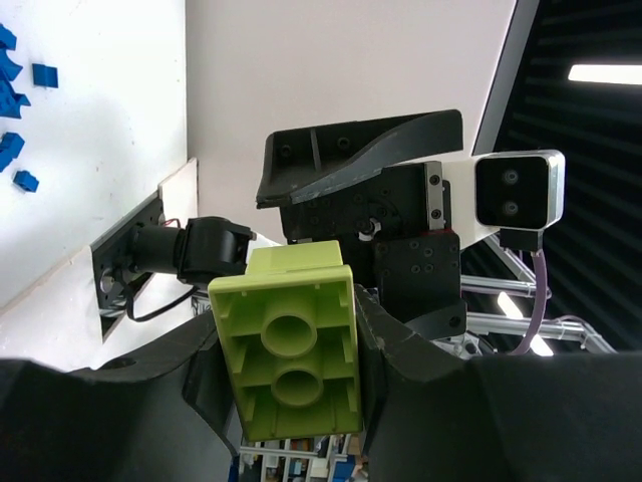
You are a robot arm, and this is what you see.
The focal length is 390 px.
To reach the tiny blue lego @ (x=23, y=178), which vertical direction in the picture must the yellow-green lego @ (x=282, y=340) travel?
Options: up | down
up
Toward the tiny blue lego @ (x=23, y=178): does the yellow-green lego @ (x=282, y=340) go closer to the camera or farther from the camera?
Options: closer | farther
farther
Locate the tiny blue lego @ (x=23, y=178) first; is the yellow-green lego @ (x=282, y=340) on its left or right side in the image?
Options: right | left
right
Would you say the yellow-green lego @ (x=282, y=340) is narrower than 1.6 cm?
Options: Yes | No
No
